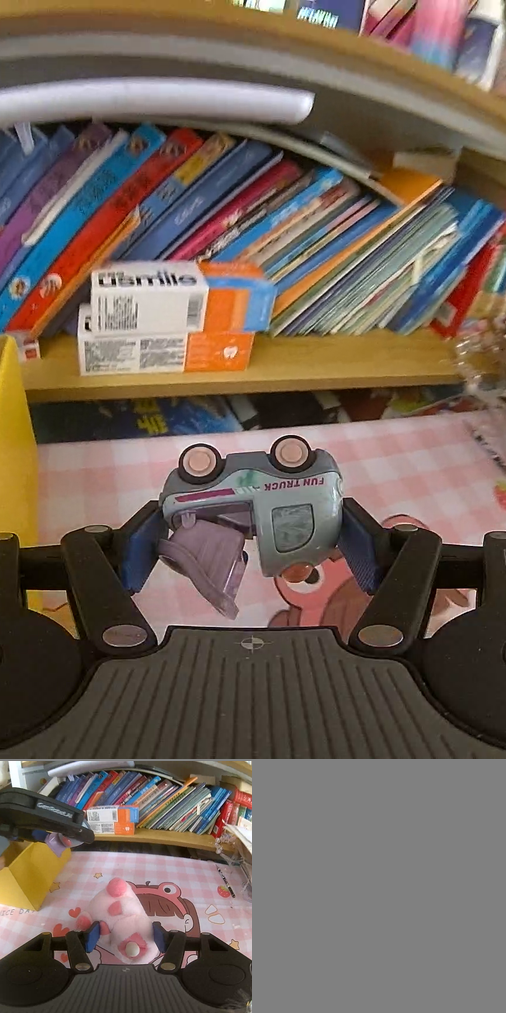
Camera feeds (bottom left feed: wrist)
distance between the plush at (124, 914) and point (227, 932) (cm): 22.0
camera range to the plush at (124, 914) (cm): 13.4
camera range to point (37, 815) (cm): 8.3
point (227, 932) camera depth (cm): 21.7
viewer distance to point (130, 830) (cm): 39.3
depth reading for point (124, 782) (cm): 34.2
point (50, 914) depth (cm): 25.9
